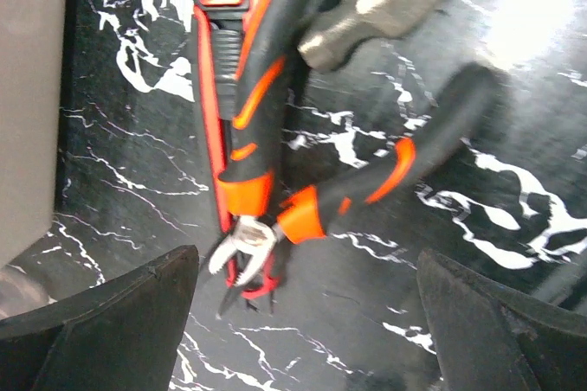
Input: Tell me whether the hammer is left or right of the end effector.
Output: right
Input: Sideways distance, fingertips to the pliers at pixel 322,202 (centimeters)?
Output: 0.6 right
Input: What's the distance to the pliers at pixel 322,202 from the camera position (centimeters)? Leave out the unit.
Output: 14.6
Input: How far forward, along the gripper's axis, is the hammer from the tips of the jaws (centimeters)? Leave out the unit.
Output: 4.3
